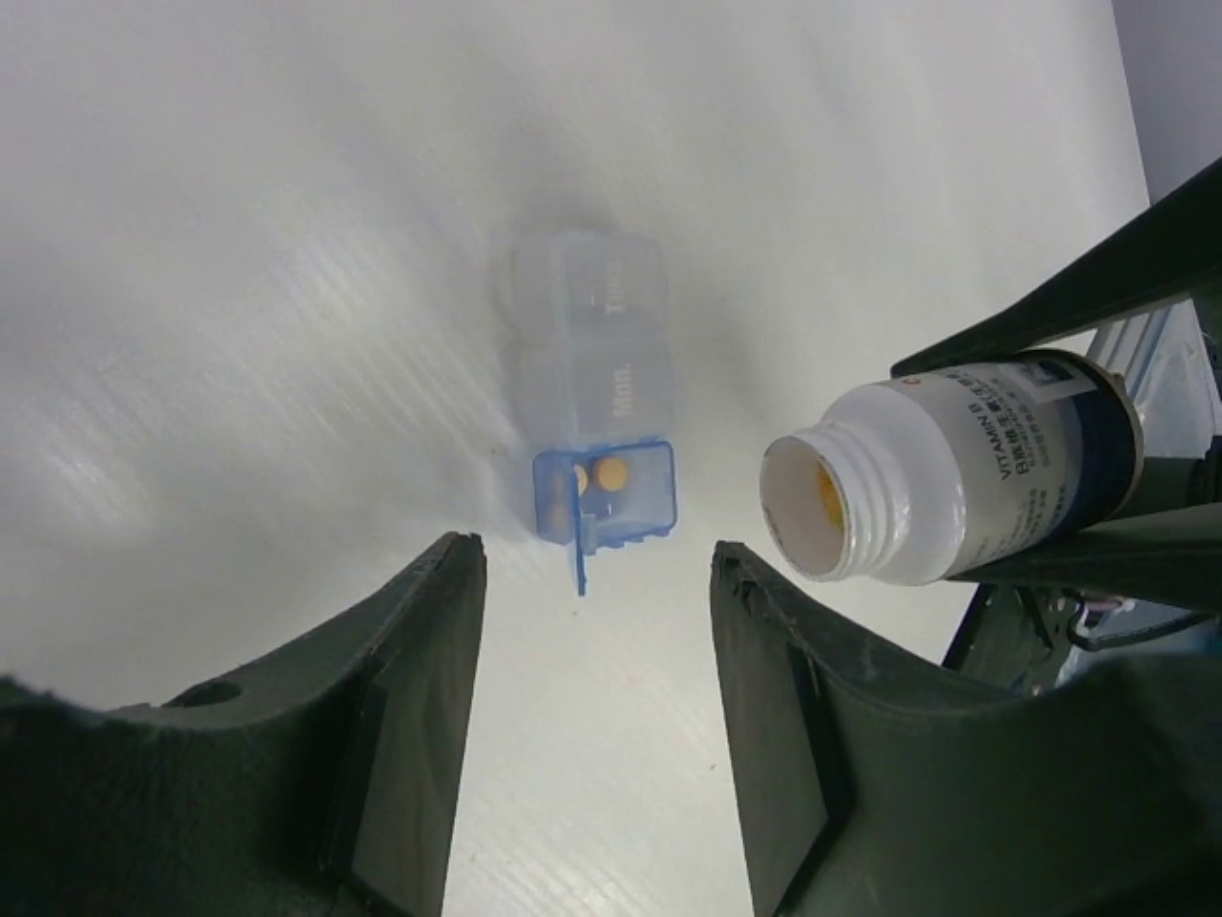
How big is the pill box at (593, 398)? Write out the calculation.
Real size ≈ 8.5 cm
Opposite edges: (589, 231), (598, 548)
Size in pixels = √((598 − 589)² + (548 − 231)²) = 317 px
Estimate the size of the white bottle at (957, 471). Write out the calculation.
Real size ≈ 9.2 cm
Opposite edges: (764, 511), (1140, 434)
Size in pixels = √((1140 − 764)² + (511 − 434)²) = 384 px
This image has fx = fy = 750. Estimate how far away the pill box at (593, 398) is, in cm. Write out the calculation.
Distance from the camera = focal length × real size / size in pixels = 750 × 8.5 / 317 = 20.1 cm
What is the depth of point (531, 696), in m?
0.217
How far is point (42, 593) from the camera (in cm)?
14.2
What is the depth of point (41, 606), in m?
0.142
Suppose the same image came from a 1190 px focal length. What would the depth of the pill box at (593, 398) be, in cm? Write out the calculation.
Distance from the camera = focal length × real size / size in pixels = 1190 × 8.5 / 317 = 31.9 cm
